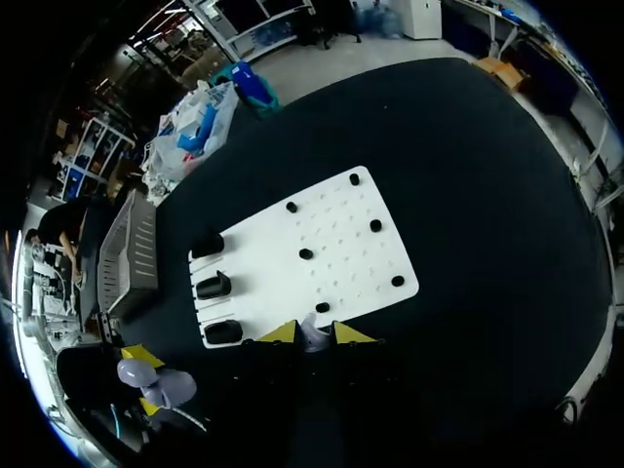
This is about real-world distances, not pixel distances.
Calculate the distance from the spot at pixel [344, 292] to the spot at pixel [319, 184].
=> Around 0.130 metres, point to point.
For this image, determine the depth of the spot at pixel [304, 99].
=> The spot at pixel [304, 99] sits about 0.304 metres away.
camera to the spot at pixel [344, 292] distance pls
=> It's 0.208 metres away.
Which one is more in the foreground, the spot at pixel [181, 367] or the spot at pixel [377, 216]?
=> That's the spot at pixel [377, 216].
